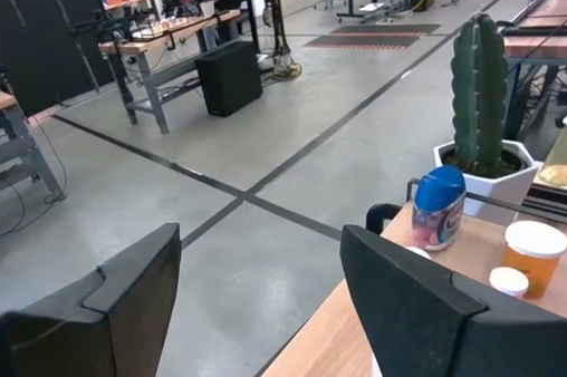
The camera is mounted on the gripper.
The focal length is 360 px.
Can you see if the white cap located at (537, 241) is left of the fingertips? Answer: no
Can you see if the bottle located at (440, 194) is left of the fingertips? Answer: no
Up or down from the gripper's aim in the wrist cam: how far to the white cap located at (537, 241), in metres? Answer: 0.112 down
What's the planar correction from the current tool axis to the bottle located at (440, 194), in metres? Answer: 0.210 right, then 0.093 down
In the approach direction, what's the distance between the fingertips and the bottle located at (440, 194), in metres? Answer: 0.264
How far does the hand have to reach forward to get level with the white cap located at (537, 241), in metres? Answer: 0.196
